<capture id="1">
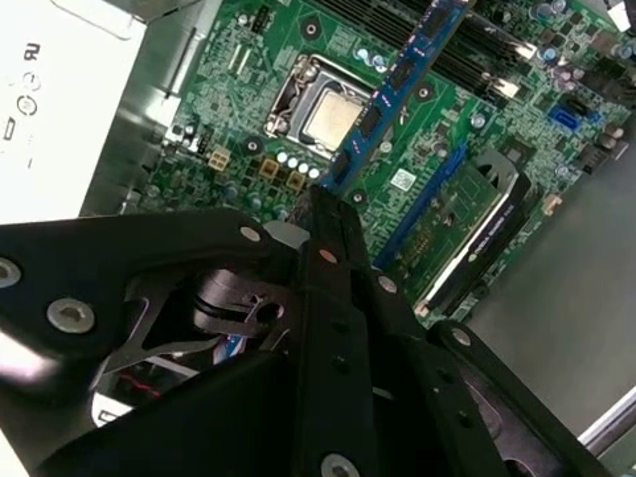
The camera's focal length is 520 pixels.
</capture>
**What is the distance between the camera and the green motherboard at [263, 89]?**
306 mm.

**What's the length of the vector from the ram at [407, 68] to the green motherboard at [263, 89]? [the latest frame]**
147 mm.

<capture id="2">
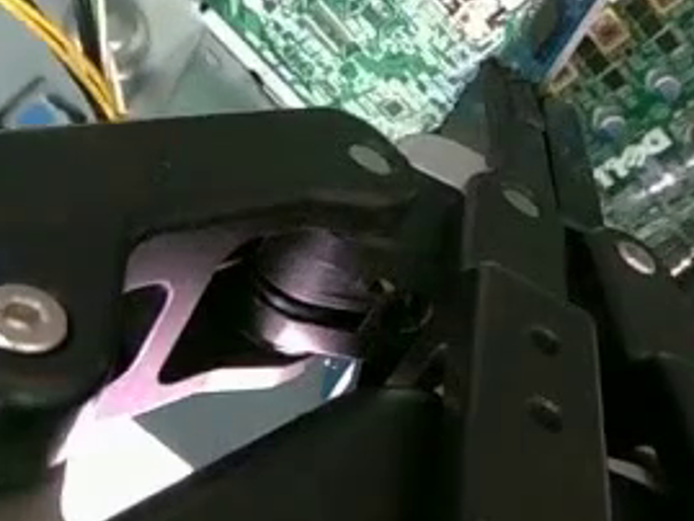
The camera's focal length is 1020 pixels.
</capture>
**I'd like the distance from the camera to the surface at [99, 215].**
88 mm.

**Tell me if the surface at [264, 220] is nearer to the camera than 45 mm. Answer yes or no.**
No.

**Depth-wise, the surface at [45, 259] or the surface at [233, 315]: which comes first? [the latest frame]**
The surface at [45, 259].

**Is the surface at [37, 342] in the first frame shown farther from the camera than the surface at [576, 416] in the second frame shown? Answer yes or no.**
No.

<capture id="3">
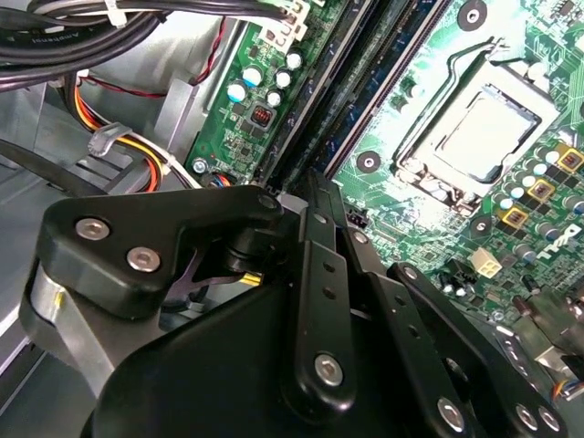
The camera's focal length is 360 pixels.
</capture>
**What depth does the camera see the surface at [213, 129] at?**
176 mm.

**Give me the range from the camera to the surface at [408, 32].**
146 mm.

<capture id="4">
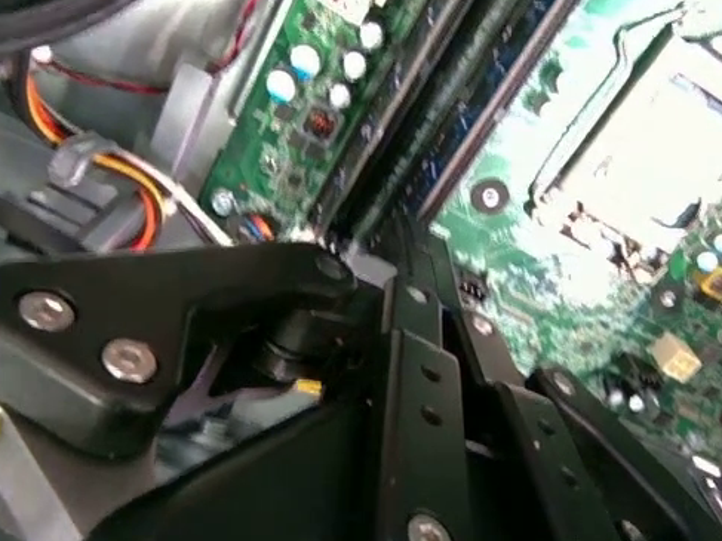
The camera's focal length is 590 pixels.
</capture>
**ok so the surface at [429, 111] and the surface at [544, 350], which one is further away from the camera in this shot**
The surface at [544, 350].

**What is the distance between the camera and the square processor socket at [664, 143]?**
173 mm.

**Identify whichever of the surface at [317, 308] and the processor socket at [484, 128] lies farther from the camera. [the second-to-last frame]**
The processor socket at [484, 128].

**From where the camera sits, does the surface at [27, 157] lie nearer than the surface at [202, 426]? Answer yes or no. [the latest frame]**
Yes.

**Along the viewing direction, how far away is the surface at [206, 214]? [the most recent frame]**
192 mm.

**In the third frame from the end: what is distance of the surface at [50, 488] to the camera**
79 mm.

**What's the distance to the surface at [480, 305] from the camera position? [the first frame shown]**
383 mm.

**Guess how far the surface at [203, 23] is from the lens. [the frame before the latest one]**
165 mm.

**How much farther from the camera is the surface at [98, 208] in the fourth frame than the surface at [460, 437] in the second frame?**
120 mm.

